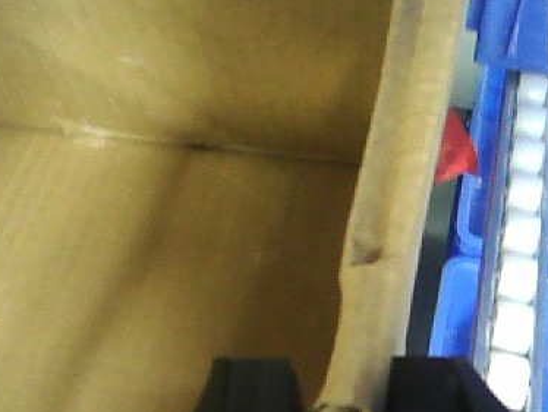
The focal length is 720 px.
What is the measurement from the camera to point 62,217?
343mm

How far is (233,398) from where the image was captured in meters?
0.098

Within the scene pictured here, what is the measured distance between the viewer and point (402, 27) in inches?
5.96

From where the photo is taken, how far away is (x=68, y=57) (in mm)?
323

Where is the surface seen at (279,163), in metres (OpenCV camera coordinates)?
(0.003, -0.020, 0.347)

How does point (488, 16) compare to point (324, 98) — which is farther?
point (488, 16)

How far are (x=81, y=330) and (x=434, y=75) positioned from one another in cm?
21.9

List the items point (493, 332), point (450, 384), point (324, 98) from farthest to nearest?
1. point (493, 332)
2. point (324, 98)
3. point (450, 384)

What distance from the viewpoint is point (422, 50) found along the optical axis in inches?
5.78

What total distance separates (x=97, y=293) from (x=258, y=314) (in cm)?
7.1

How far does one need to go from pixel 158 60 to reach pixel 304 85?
62 millimetres

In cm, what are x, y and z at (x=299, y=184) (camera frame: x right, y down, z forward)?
(1.2, -1.0, 34.1)

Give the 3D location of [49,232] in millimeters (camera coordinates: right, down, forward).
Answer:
(-101, 12, 339)

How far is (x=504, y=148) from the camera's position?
0.539 metres

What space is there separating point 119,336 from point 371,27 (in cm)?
16.4

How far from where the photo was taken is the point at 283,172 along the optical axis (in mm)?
345

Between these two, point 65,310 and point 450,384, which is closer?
point 450,384

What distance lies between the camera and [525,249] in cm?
48.6

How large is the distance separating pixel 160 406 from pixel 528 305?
0.855 ft

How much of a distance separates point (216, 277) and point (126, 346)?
0.046 meters

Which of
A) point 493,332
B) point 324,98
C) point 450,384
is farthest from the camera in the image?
point 493,332

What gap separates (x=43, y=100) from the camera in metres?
0.348

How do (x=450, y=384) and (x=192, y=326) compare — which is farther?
(x=192, y=326)
